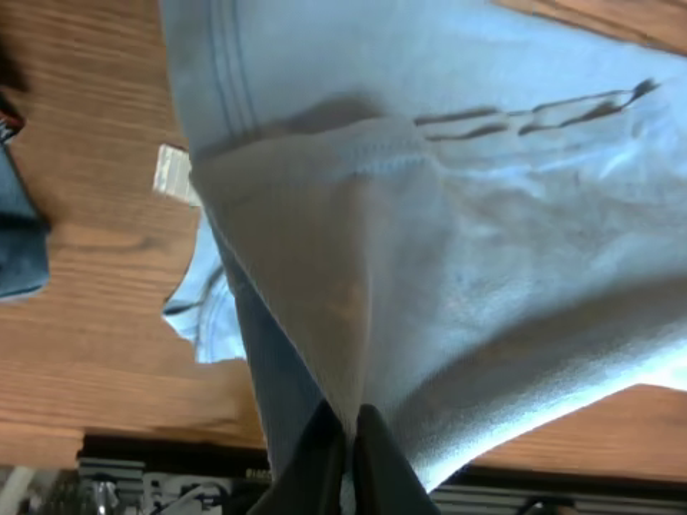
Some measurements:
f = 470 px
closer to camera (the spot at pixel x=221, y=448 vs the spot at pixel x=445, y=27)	The spot at pixel x=445, y=27
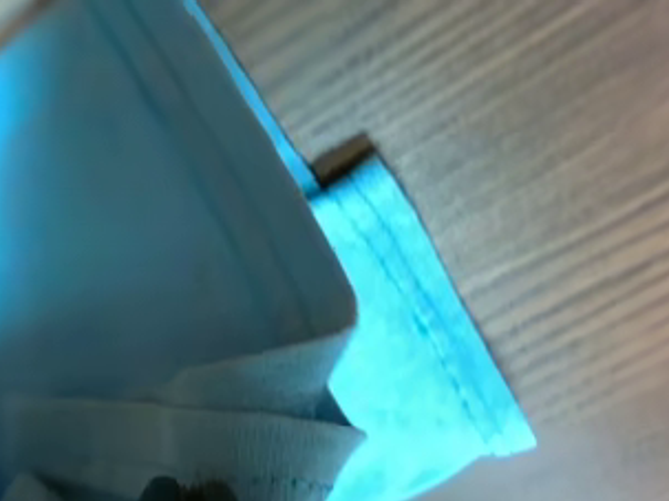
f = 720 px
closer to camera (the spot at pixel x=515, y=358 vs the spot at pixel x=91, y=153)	The spot at pixel x=91, y=153
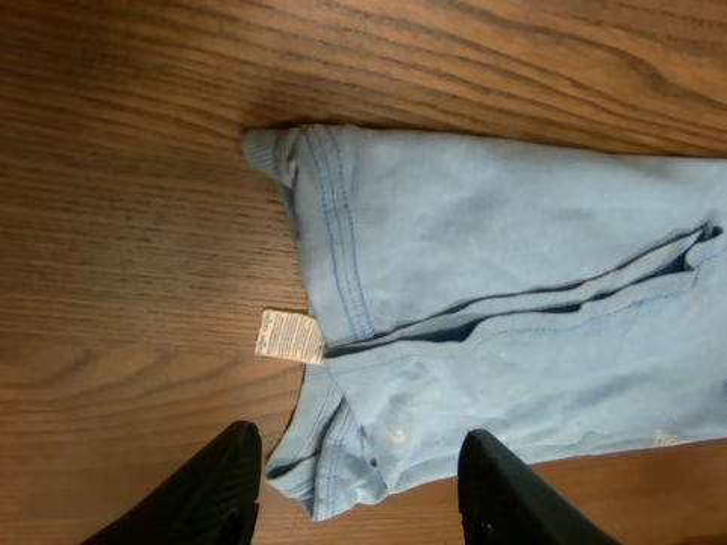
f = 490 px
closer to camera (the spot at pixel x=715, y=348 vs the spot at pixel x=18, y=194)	The spot at pixel x=18, y=194
